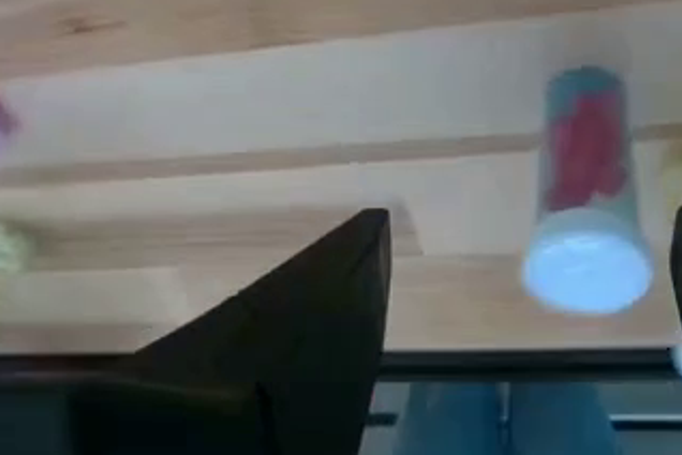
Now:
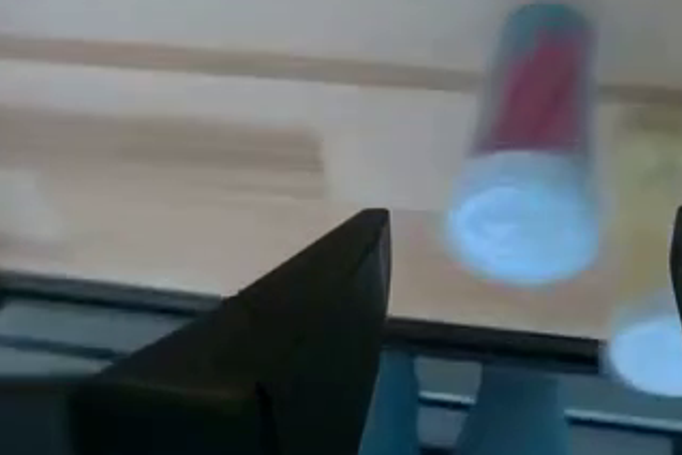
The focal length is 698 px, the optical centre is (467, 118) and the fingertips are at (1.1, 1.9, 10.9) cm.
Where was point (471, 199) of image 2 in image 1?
[540, 242]
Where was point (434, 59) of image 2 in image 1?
[496, 127]
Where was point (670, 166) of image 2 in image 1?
out of view
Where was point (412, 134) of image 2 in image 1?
[488, 192]
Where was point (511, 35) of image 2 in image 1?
[553, 99]
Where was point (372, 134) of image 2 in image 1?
[454, 197]
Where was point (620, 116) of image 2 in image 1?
[664, 151]
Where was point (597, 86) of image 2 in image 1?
[635, 130]
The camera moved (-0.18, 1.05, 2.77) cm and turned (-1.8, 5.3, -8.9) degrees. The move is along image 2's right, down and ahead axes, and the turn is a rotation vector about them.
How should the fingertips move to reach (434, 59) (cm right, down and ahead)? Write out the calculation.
Same point in image 1: (496, 127)
Lens distortion: small
Without the rotation = (496, 127) rotated by (1.8, -5.3, 8.9) degrees = (432, 105)
Parallax in y = 105 - 59 = 46 px
Pixels from centre = 105 - 118 = -13 px
Depth = (focal length * move down - pixels from centre * move ahead) / parallax = (698 * 1.05 - (-13) * 2.77) / 46 = (732.9 - (-36.01)) / 46 = 768.91 / 46 = 16.7 cm
Right of the camera = (x - centre x) * depth / focal length = (434 - 467) * 16.7 / 698 = -0.8 cm
Down from the camera = (y - centre y) * depth / focal length = (59 - 118) * 16.7 / 698 = -1.4 cm
Offset = (right, down, depth) - fingertips = (-0.8, -1.4, 16.7) - (1.1, 1.9, 10.9) = (-1.9, -3.3, 5.8) cm
Between the fingers? no
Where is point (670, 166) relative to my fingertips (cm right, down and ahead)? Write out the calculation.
Same point in image 1: out of view, so can't triangulate
Depth: about 17.8 cm
Right of the camera = (x - centre x) * depth / focal length = (670 - 467) * 17.8 / 698 = 5.2 cm
Down from the camera = (y - centre y) * depth / focal length = (166 - 118) * 17.8 / 698 = 1.2 cm
Offset = (right, down, depth) - fingertips = (5.2, 1.2, 17.8) - (1.1, 1.9, 10.9) = (4.1, -0.7, 6.9) cm
Between the fingers? no
